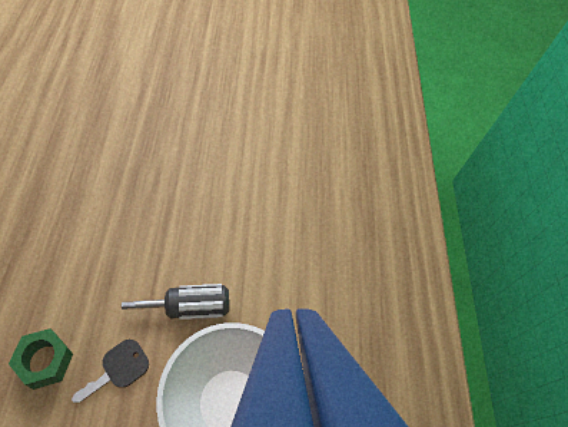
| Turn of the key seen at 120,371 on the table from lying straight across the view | 40 deg |
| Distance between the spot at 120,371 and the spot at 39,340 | 0.058 meters |
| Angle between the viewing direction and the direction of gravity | 31 deg |
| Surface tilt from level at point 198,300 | 10 deg |
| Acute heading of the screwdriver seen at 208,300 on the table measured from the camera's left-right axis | 6 deg |
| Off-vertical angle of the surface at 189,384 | 55 deg |
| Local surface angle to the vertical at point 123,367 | 90 deg |
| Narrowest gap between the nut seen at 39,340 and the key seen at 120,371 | 0.013 meters |
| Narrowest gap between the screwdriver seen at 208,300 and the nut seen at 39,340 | 0.042 meters |
